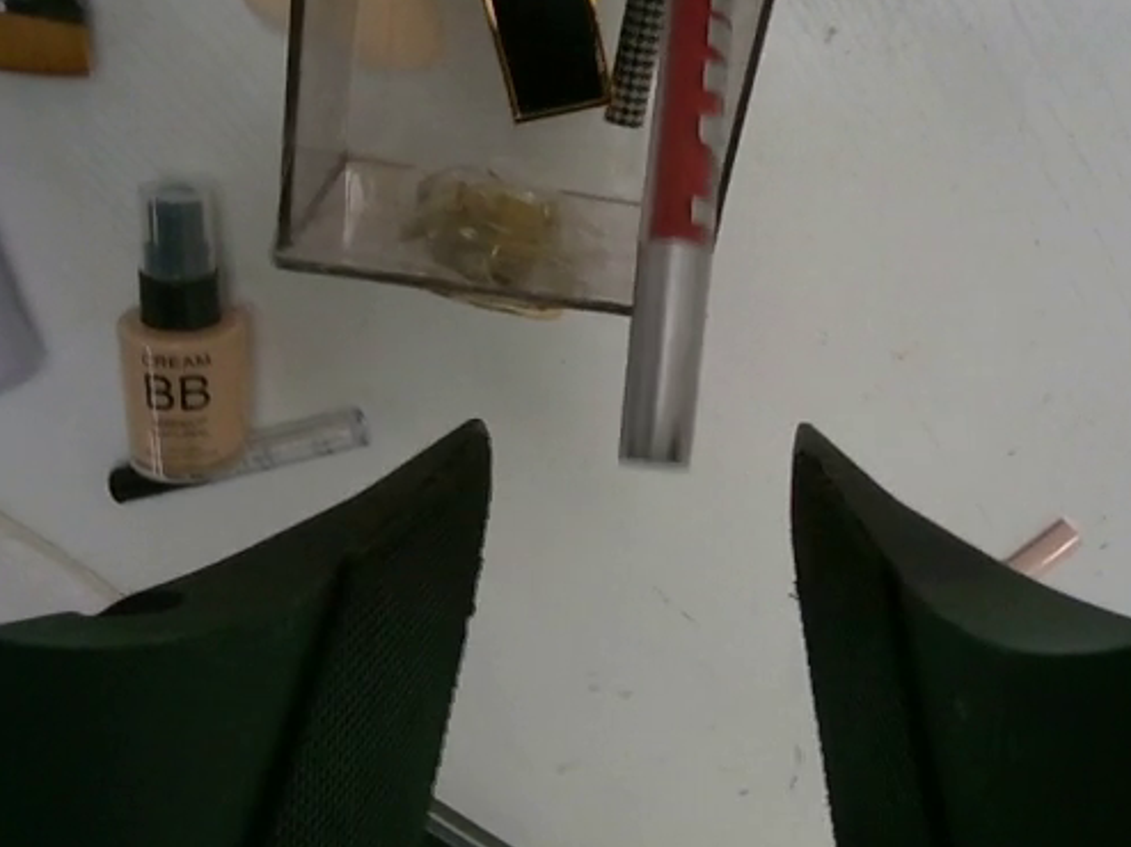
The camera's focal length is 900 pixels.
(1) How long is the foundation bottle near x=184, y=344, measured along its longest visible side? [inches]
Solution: 3.9 in
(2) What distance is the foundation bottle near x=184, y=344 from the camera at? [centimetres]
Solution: 27.5 cm
